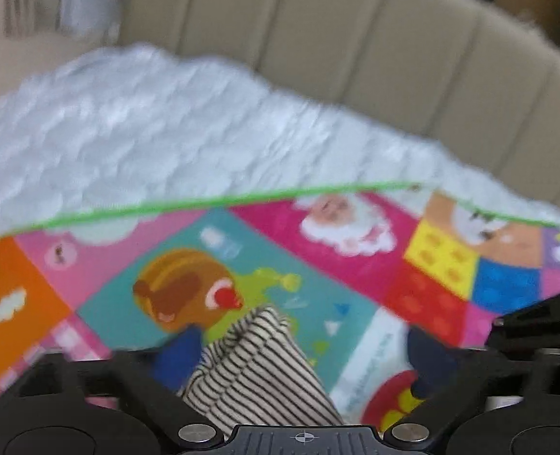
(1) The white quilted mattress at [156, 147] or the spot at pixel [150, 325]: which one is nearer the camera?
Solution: the spot at pixel [150, 325]
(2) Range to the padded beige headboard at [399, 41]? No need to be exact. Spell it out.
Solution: sixty centimetres
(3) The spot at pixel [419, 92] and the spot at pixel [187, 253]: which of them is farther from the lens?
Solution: the spot at pixel [419, 92]
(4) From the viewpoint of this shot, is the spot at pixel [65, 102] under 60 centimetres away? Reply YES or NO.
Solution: YES
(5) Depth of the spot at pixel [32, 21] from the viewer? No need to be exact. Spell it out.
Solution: one hundred centimetres
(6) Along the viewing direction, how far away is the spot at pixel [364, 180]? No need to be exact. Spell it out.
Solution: fifty centimetres
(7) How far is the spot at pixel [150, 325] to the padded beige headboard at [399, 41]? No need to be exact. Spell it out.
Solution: sixty-four centimetres
